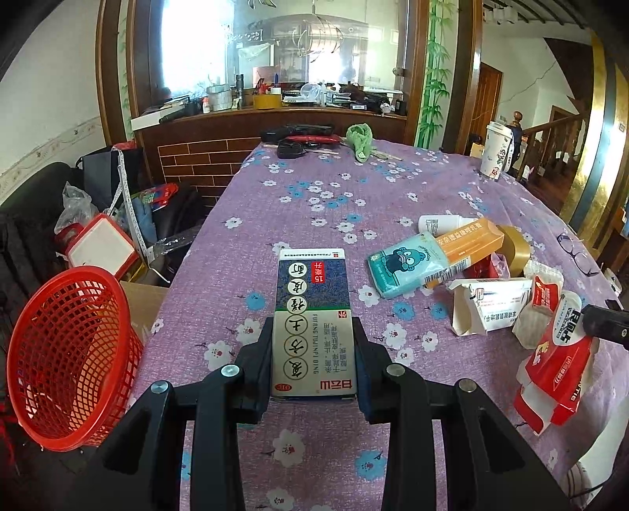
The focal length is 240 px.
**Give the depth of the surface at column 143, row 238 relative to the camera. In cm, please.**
69 centimetres

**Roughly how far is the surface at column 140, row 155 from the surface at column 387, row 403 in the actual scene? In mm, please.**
1296 millimetres

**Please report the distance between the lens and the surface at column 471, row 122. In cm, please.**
73 centimetres

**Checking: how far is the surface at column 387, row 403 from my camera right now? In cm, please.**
6 centimetres

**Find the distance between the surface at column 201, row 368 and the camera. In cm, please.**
17 centimetres

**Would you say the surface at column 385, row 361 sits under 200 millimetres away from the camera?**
yep

